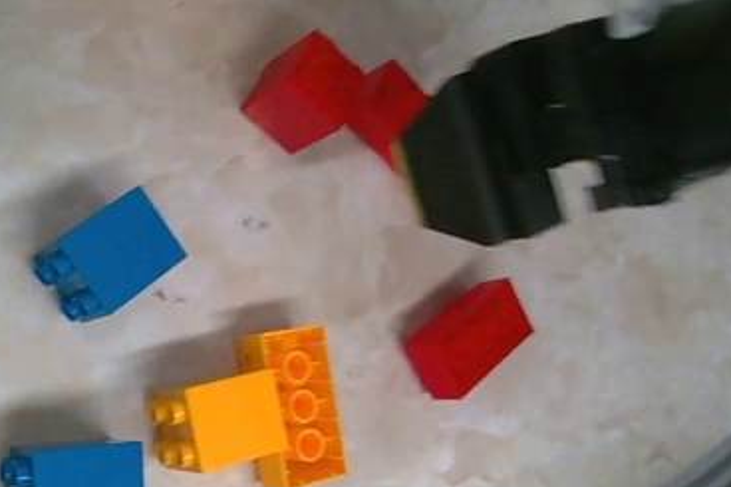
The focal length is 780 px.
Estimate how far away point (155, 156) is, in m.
0.32
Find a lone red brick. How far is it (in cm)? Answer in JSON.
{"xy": [467, 336], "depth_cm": 36.8}
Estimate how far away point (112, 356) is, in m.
0.30
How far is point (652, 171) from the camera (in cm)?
25.4
